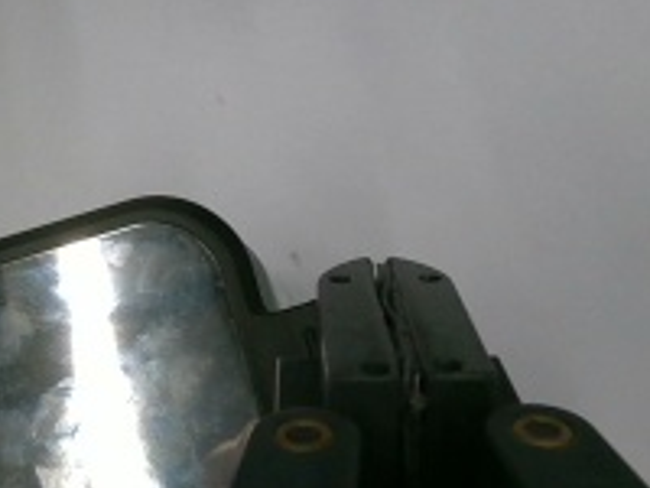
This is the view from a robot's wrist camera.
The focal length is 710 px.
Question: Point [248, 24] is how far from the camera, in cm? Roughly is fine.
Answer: approx. 22 cm

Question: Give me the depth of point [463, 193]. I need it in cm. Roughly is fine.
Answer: approx. 21 cm

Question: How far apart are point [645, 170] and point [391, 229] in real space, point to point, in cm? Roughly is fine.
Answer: approx. 8 cm

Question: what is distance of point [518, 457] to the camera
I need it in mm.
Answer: approx. 66 mm

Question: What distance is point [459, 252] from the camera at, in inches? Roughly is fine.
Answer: approx. 8 in

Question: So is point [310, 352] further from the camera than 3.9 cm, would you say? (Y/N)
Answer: Y

